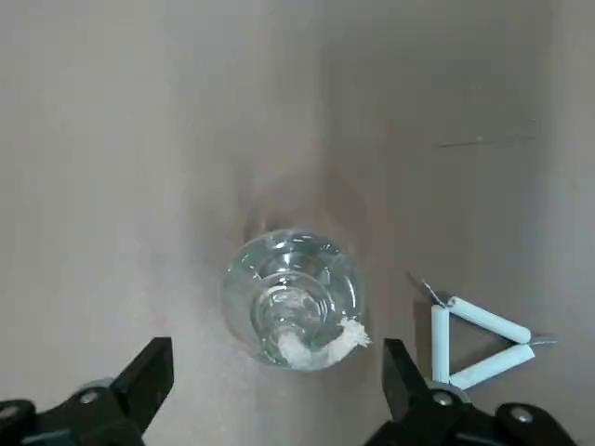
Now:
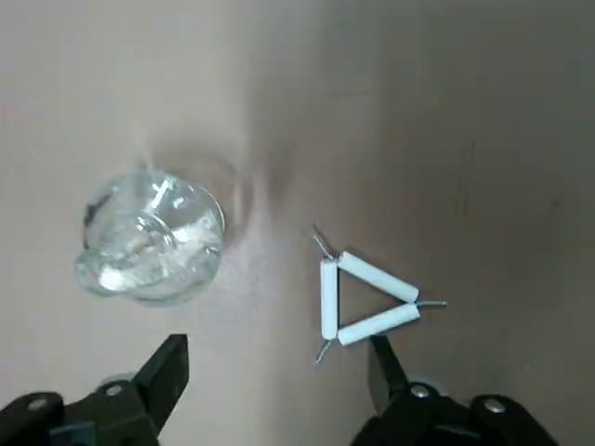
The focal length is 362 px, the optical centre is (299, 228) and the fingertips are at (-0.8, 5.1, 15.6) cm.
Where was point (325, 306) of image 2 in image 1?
[437, 351]
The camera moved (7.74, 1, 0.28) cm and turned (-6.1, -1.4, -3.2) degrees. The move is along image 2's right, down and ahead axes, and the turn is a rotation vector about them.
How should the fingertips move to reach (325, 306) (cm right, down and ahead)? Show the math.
In image 1: (437, 351)
Lens distortion: small
With the camera's turn undone = (437, 351) rotated by (6.1, 1.4, 3.2) degrees = (437, 318)
Disparity in x = 437 - 325 = 112 px
Pixels from centre = 437 - 299 = 138 px
Depth = (focal length * move right - pixels from centre * move ahead) / disparity = (362 * 7.74 - 138 * 0.28) / 112 = (2801.88 - 38.64) / 112 = 2763.24 / 112 = 24.7 cm
Right of the camera = (x - centre x) * depth / focal length = (325 - 299) * 24.7 / 362 = 1.8 cm
Down from the camera = (y - centre y) * depth / focal length = (306 - 228) * 24.7 / 362 = 5.3 cm
Offset = (right, down, depth) - fingertips = (1.8, 5.3, 24.7) - (-0.8, 5.1, 15.6) = (2.6, 0.2, 9.1) cm
Would the fingertips close on that exact spot? no
